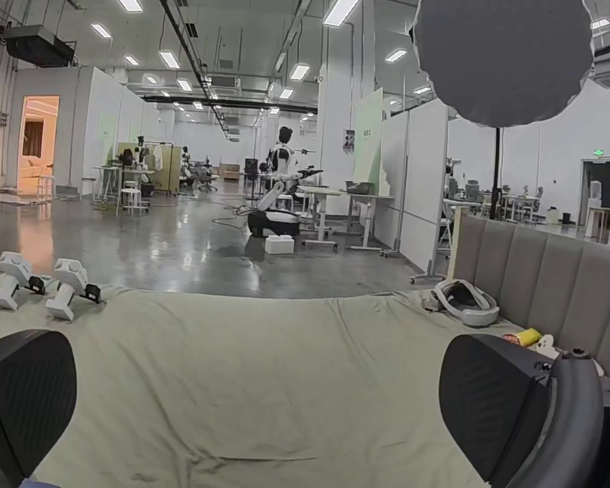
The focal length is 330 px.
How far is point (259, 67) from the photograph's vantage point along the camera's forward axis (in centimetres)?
758.3

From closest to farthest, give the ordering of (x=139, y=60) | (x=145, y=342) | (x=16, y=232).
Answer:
(x=145, y=342) < (x=16, y=232) < (x=139, y=60)

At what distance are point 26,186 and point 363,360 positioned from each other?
8.020 metres

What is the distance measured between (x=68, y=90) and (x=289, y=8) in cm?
553.2

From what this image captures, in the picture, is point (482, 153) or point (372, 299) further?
point (482, 153)

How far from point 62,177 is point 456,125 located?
10502 mm

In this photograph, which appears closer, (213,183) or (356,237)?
(356,237)

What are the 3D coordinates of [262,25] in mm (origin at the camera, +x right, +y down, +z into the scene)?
(-941, -5313, 6734)

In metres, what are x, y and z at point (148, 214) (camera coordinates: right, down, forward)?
(-2.734, -0.441, 5.282)

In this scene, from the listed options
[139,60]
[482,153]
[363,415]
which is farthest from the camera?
[482,153]

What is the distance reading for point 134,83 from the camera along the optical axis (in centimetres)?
665.1

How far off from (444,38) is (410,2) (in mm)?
6797

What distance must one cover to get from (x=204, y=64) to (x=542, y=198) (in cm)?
1068.9

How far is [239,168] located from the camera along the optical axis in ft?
25.102

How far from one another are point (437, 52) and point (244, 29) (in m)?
7.601

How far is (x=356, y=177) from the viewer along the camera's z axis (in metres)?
4.703

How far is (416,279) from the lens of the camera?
10.301 feet

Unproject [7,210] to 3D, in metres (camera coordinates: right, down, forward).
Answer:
(-4.893, -0.289, 3.916)

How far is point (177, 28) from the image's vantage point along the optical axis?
201.97 inches

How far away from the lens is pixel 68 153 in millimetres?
5693

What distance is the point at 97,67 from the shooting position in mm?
6019

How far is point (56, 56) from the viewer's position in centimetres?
484.2
